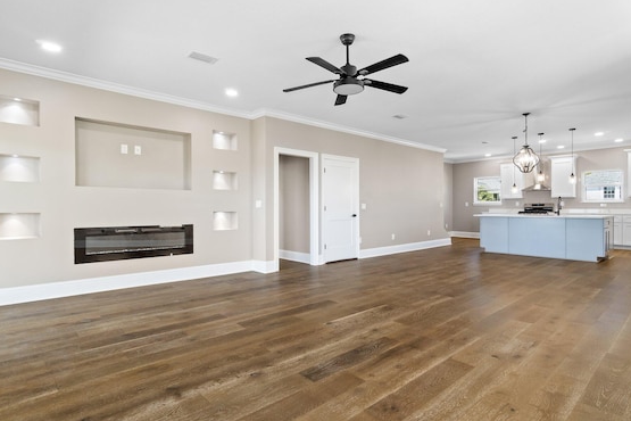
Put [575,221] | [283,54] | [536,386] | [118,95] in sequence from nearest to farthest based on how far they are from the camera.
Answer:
[536,386] → [283,54] → [118,95] → [575,221]

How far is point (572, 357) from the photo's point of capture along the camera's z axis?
2.47 meters

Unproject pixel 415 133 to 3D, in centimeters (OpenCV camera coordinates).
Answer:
(226, -173, 767)

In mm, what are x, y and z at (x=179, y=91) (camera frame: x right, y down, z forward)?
(-1959, -1709, 4933)

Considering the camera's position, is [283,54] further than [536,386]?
Yes

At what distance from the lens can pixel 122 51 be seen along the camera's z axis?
12.1ft

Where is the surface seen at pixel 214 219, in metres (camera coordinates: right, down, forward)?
(-1.68, 0.14, 5.72)

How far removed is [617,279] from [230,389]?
5870mm

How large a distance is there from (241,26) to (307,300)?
2.96 metres

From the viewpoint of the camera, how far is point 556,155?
9670 mm

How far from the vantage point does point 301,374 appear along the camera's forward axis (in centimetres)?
225

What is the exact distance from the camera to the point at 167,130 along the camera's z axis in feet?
17.1

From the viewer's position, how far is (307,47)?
139 inches

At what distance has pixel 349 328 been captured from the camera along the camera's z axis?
3118 millimetres

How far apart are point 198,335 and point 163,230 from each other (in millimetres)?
2579

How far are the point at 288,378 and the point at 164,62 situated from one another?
3.62 m

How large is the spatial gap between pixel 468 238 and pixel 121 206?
1035cm

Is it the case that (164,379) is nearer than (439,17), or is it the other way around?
(164,379)

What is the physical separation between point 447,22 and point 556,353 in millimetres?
2882

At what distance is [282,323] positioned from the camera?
3.26m

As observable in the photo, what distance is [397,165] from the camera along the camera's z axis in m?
8.34

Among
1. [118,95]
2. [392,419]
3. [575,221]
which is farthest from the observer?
[575,221]
